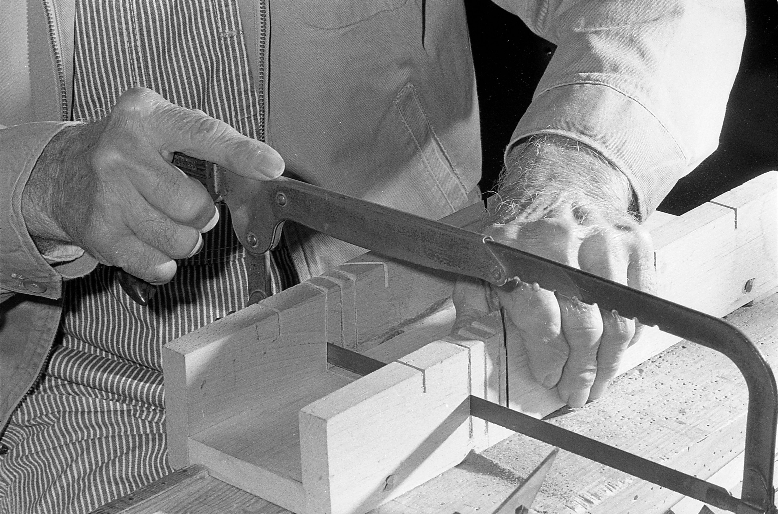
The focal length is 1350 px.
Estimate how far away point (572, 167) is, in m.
0.96
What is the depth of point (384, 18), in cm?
116.6
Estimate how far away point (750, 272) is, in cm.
104.6
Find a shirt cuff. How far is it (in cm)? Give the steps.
Pixel: (610, 135)
Edges: (538, 95), (683, 174)
Apparent size = sqrt((683 - 538)^2 + (174 - 95)^2) = 165 px
Physical size: about 12.0 cm
Depth = focal length * physical size / apparent size = 1350 * 12.0 / 165 = 98.2 cm
